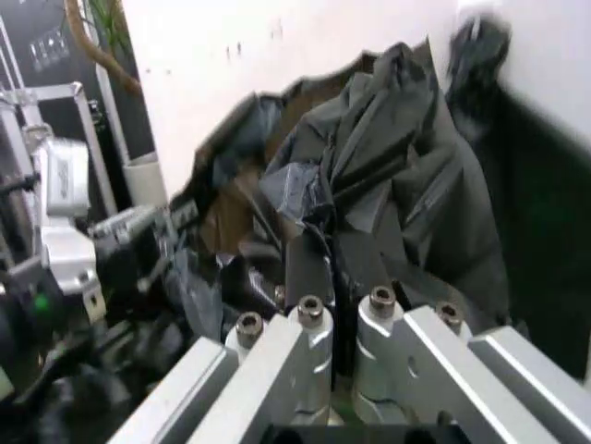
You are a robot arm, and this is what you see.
How far away from the viewer does point (496, 159) sit, in cm? Digits only. Answer: 43.3
Do you think point (507, 221) or point (227, 48) is closer to the camera? Answer: point (507, 221)
What distance is point (138, 35) from the camera at, in cm? Digits only. Answer: 74.8
From the camera, how far is point (346, 35), in cm? Digits only. Answer: 52.0
How far back is point (95, 142) relative to point (565, 71), as seen by the camera, in cm? Digits only. Answer: 72.2
Estimate the real-world distance between point (346, 35) and point (565, 71). Give it in cm. Digits only. Answer: 31.2
Point (138, 35) from point (496, 159), distance, in cm? Digits only. Answer: 80.1
